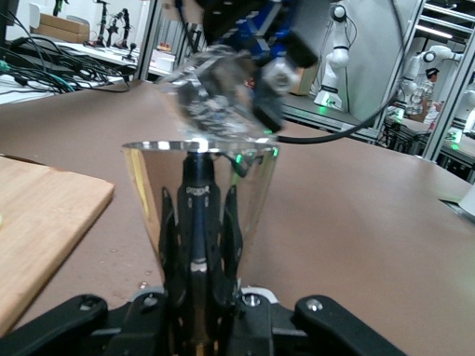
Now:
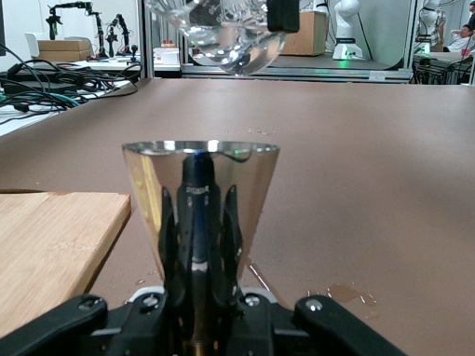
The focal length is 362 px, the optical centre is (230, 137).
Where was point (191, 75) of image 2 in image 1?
hidden
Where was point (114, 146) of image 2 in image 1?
[102, 139]
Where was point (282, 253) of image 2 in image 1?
hidden
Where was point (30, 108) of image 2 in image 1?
[28, 83]
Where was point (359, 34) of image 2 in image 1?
[343, 86]
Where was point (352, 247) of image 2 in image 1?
[276, 262]
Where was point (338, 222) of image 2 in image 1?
[272, 242]
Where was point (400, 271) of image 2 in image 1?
[305, 286]
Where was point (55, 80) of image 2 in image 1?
[55, 61]
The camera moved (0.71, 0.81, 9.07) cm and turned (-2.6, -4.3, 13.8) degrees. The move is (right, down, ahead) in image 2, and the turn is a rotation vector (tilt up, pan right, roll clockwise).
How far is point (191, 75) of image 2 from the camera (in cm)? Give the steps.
In image 1: hidden, so can't triangulate
Depth ≈ 177.0 cm
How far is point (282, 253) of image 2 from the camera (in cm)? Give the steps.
In image 1: hidden, so can't triangulate
Depth ≈ 27.9 cm
